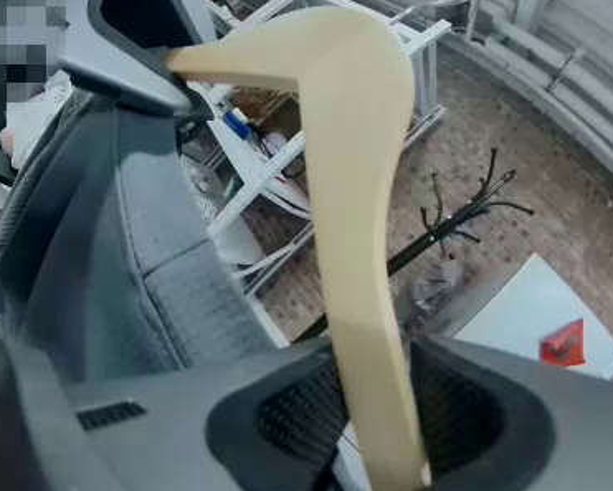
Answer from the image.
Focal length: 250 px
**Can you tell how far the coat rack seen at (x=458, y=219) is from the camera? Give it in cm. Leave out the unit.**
73.5

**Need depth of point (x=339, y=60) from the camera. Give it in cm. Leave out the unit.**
9.4

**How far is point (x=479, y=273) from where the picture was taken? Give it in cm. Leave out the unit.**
109.8

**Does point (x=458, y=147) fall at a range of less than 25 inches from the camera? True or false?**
False.

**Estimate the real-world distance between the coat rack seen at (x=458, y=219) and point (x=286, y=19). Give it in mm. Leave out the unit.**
830

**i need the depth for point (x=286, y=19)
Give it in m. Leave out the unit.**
0.093

